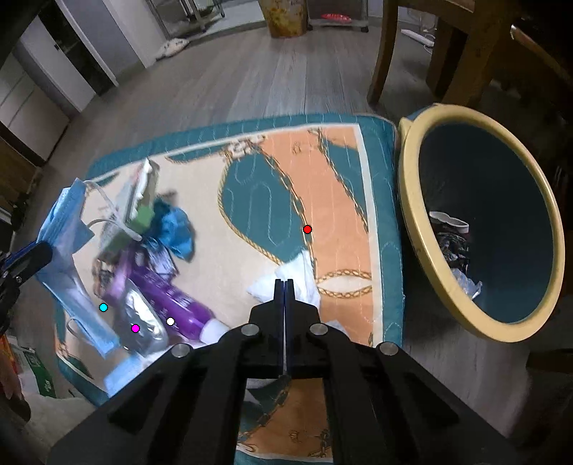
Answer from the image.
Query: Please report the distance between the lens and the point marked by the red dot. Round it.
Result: Around 7 in.
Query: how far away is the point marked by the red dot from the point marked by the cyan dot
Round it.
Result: It's about 10 in.
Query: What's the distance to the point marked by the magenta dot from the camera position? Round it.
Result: 6 in or so.
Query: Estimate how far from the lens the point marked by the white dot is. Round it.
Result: Looks like 6 in.
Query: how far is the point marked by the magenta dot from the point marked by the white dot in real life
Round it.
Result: roughly 2 in
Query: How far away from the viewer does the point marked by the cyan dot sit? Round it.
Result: About 8 in.
